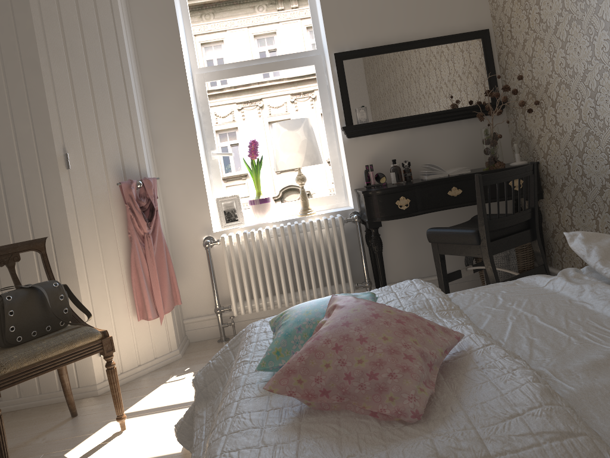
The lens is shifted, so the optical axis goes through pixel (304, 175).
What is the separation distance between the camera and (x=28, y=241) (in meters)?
2.61

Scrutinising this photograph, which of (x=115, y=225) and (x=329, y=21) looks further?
(x=329, y=21)

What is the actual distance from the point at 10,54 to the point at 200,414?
2.14 m

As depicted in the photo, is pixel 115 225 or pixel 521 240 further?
pixel 115 225

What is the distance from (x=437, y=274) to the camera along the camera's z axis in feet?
9.31

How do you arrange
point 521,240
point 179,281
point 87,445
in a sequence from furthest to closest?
point 179,281
point 521,240
point 87,445

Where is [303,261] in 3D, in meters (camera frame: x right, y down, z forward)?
(-0.01, 0.54, 3.35)

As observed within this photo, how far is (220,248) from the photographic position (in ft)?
11.5

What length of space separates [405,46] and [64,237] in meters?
2.40

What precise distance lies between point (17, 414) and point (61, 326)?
785mm

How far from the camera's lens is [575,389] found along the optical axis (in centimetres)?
107

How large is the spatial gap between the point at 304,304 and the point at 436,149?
89.1 inches

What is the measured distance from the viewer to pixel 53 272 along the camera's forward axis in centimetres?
281

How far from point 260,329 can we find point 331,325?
633 millimetres

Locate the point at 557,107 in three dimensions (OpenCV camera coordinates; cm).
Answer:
(139, -38, 290)

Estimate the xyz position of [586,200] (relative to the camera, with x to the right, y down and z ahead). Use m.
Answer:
(1.48, 0.13, 2.77)

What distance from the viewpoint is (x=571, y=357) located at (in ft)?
4.08

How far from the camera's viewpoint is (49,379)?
282cm

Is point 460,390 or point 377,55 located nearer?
point 460,390

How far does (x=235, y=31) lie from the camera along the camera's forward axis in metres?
3.76

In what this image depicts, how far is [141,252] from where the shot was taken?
9.94 feet

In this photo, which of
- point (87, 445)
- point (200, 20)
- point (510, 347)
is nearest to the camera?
point (510, 347)

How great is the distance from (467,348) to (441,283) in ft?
5.20
